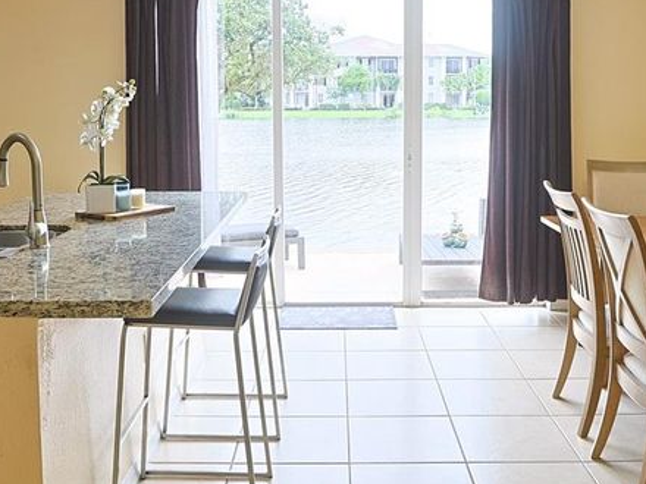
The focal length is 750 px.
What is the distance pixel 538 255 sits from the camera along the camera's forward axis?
484cm

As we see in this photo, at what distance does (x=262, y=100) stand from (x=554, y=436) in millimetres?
2801

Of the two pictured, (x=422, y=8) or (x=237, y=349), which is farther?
(x=422, y=8)

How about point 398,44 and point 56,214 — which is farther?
point 398,44

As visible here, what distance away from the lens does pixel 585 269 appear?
3129 millimetres

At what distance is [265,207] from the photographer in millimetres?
5076

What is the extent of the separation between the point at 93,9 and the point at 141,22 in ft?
1.21

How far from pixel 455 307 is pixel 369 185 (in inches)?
39.7

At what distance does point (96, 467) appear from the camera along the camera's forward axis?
2483mm

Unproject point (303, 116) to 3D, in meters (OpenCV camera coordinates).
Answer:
(-0.13, -0.85, 4.92)

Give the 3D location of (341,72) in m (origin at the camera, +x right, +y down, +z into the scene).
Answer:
(0.13, -1.14, 4.87)

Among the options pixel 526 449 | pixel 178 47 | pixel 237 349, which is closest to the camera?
pixel 237 349

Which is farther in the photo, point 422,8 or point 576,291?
point 422,8

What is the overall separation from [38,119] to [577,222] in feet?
11.5

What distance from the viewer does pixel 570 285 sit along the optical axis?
3476 mm

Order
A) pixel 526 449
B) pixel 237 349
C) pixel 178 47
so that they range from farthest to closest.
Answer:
pixel 178 47, pixel 526 449, pixel 237 349

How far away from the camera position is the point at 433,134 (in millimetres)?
4906

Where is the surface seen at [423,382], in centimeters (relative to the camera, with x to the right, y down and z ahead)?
(51, 68, 381)

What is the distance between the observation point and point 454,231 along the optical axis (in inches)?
199

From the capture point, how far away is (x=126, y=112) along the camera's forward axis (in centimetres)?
478

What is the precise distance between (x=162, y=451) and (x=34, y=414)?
50.3 inches

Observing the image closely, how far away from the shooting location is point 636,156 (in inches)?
189

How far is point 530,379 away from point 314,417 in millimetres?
1162
